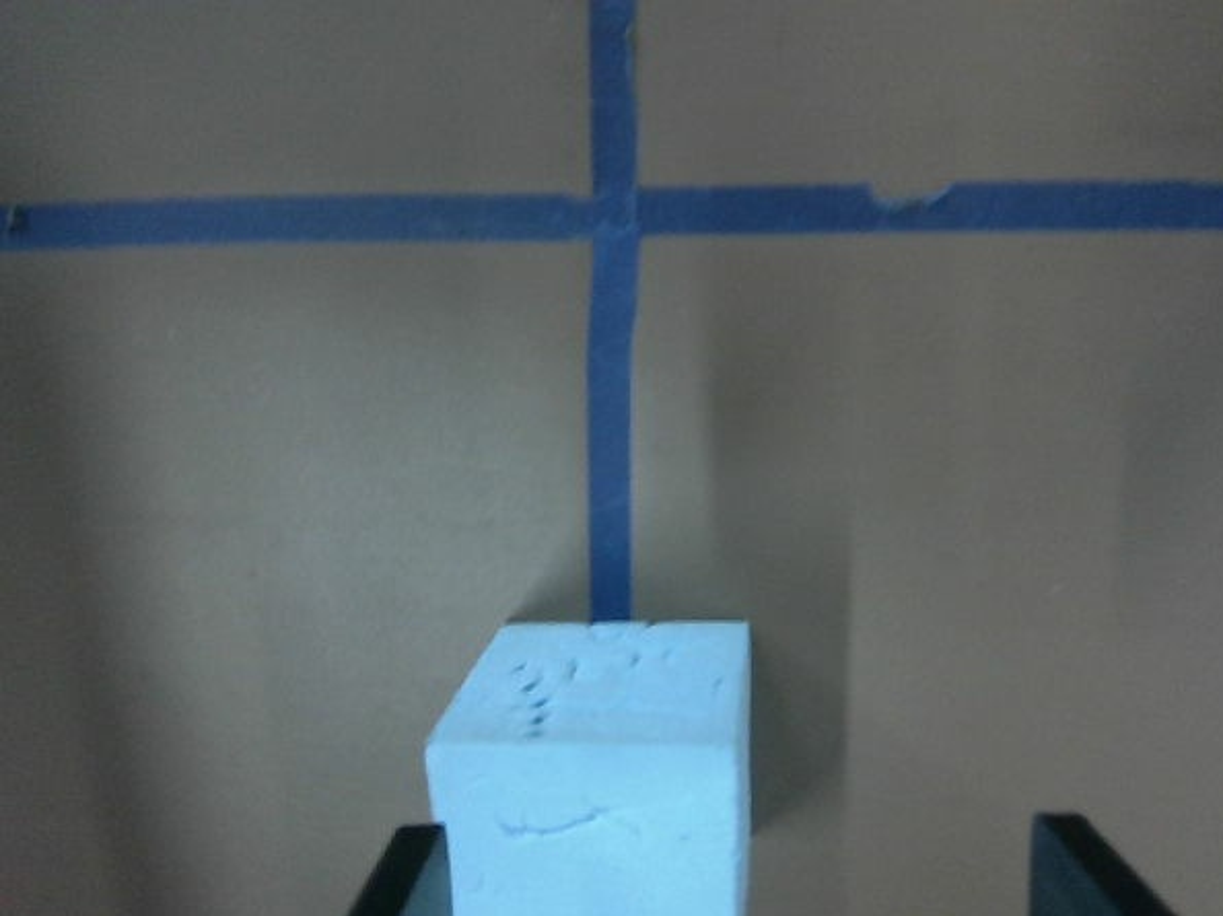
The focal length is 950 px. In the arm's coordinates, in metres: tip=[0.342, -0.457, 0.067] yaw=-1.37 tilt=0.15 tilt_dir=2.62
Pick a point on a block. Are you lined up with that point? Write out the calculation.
Block: at (587, 766)
Where the gripper would land: (737, 813)
Error right in the picture ≈ -0.027 m
Error up in the picture ≈ 0.008 m
Picture right, in the arm's axes = (cos(yaw), sin(yaw)) = (cos(-1.37), sin(-1.37)) = (0.199, -0.980)
Picture up, in the arm's axes = (-sin(yaw), cos(yaw)) = (0.980, 0.199)
Move = error right * picture right + error up * picture up = -0.027 * (0.199, -0.980) + 0.008 * (0.980, 0.199) = (0.002, 0.028) m
New position = tip + move = (0.342, -0.457) + (0.002, 0.028) = (0.344, -0.429) m
Length of the move = sqrt(0.002^2 + 0.028^2) = 0.028 m
Lined up (within 0.02 m)? 0.028 >= 0.02, so no
